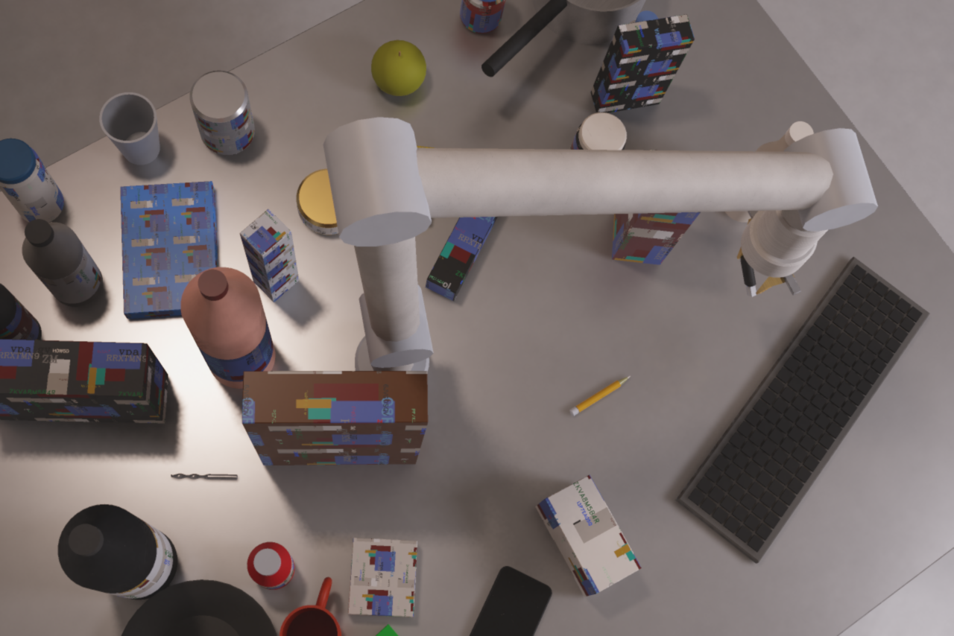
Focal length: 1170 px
Looking at this photo, what's the depth of point x=163, y=584? [cm] 140 cm
Give me the depth of point x=788, y=547. [cm] 152 cm
If I'm looking through this camera, how far away is point x=768, y=419? [cm] 155 cm
How far from the camera would you say the box at x=587, y=536 is? [cm] 142 cm
What's the as-the-crow-flies distance from the pen at x=598, y=396 to the box at x=587, y=536? [cm] 20 cm
Estimate how far point x=421, y=271 lies from the cup at x=131, y=125 in the physical scene. [cm] 44 cm
How far back from the lens is the pen at x=598, y=396? [cm] 154 cm
Roughly how far is point x=157, y=300 from point x=768, y=419 in the actual scene? [cm] 81 cm
